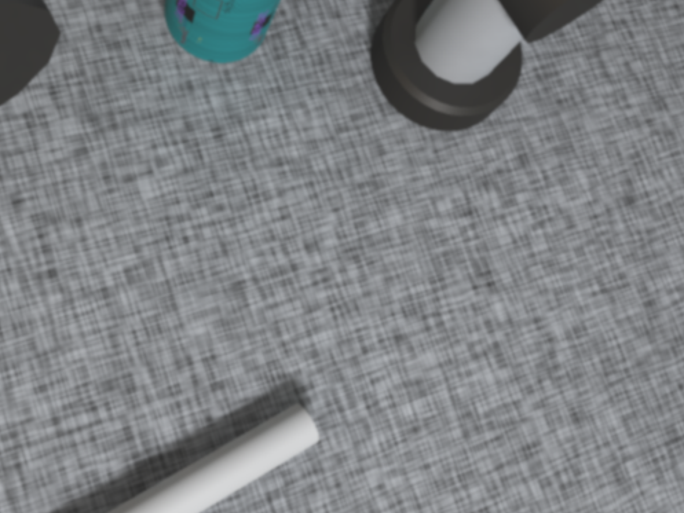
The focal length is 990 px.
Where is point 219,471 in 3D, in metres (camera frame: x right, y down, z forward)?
(-0.067, 0.117, 0.540)

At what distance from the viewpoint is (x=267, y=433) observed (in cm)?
55.3

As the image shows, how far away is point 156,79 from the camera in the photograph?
61.4cm

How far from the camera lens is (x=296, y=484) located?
1.885 feet

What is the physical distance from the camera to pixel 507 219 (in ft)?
2.154

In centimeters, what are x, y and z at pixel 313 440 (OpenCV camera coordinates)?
(-1.6, 10.5, 56.3)

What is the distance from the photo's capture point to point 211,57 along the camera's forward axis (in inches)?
24.23

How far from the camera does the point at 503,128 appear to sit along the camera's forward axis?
673 millimetres

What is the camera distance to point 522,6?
1.668ft

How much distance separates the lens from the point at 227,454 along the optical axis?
0.545 meters

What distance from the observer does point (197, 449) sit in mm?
564
